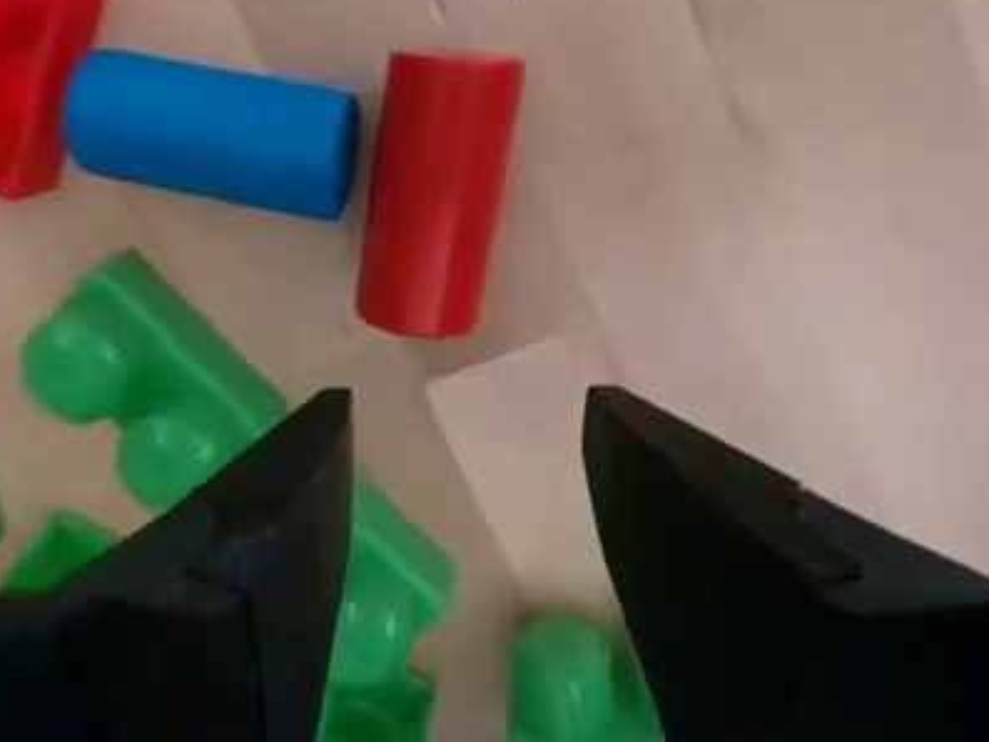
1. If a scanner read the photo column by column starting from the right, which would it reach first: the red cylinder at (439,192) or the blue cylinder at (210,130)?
the red cylinder
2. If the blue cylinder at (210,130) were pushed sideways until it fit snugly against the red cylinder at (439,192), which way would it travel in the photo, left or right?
right
